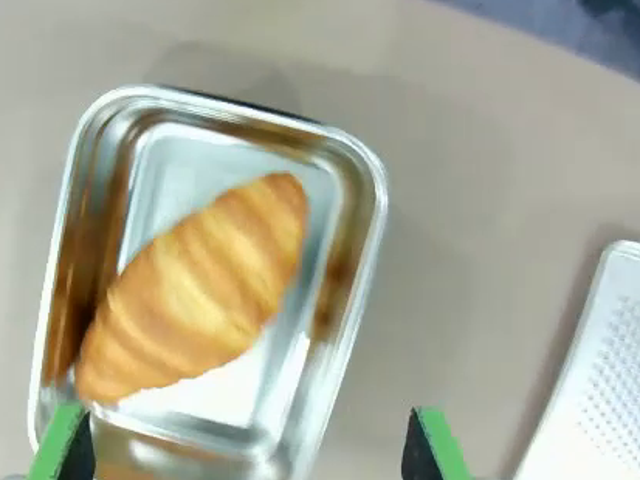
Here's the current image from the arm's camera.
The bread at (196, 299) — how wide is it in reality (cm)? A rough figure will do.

It measures about 6 cm.

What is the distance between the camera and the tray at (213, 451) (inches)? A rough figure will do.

11 in from the camera.

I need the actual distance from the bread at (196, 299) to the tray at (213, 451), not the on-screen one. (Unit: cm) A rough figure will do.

Looks like 10 cm.

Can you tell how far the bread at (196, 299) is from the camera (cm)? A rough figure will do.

Somewhere near 23 cm.

